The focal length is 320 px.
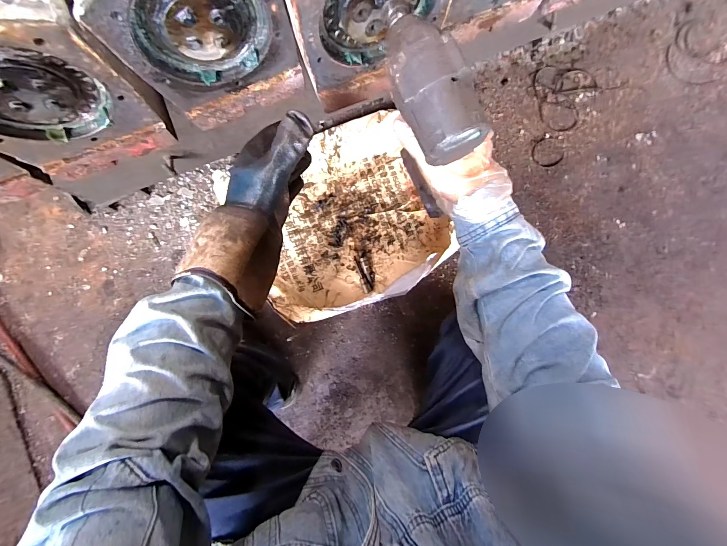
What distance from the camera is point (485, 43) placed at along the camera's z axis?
852 millimetres

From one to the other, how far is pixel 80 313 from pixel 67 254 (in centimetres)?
15.0

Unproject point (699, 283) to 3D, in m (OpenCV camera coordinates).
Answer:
(0.927, 0.030, 0.878)

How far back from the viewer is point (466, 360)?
0.41 m

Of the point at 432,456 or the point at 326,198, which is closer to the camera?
the point at 432,456

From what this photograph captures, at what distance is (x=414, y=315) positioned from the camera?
83.1 centimetres

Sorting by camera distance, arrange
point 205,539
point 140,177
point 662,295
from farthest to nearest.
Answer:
point 662,295 > point 140,177 > point 205,539

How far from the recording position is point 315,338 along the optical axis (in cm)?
79.4

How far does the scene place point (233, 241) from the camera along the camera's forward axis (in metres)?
0.29

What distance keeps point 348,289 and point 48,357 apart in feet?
2.36

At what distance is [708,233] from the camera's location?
881 mm

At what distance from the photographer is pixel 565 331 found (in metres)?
0.29

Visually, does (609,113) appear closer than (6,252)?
No

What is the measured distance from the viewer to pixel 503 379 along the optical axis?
1.021ft

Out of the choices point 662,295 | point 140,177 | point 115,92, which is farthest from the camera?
point 662,295

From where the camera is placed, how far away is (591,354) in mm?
287

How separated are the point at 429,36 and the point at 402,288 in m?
0.57

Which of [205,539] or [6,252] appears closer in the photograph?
[205,539]

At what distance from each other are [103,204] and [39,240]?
19.2 centimetres

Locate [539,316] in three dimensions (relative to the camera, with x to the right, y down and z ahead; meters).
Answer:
(0.164, 0.041, 0.297)

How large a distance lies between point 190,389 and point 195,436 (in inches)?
1.91

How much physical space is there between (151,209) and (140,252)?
0.370ft

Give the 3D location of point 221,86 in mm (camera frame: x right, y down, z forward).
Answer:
(-164, -215, 367)
